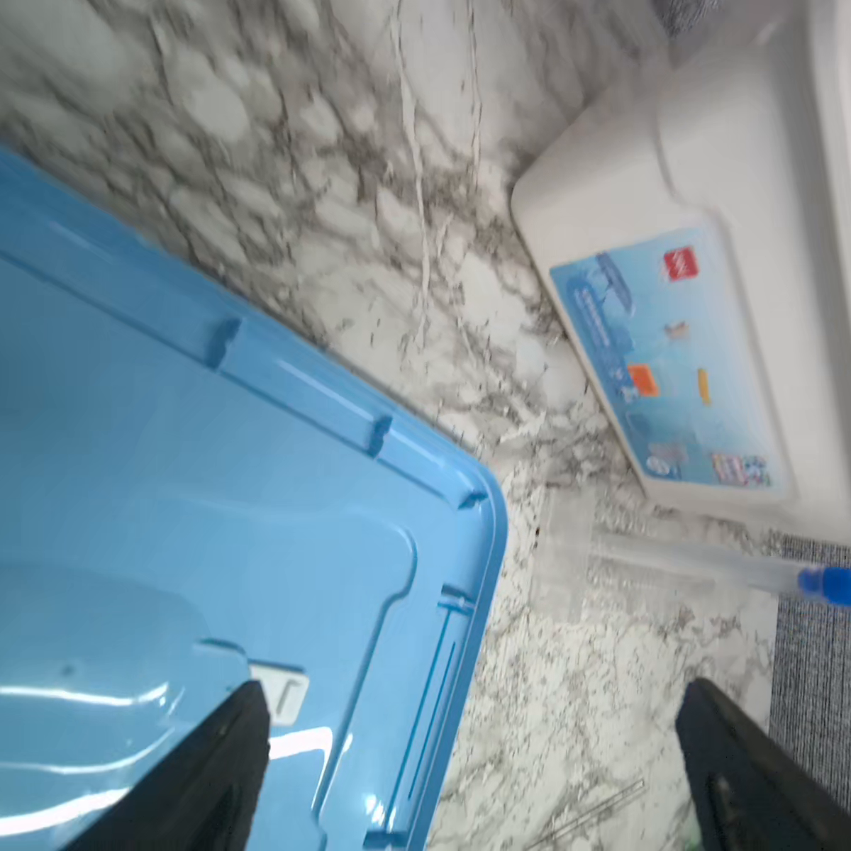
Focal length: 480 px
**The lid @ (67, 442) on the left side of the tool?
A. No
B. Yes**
B.

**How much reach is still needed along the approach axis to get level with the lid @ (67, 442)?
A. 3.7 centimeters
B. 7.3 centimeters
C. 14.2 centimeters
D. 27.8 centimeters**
B.

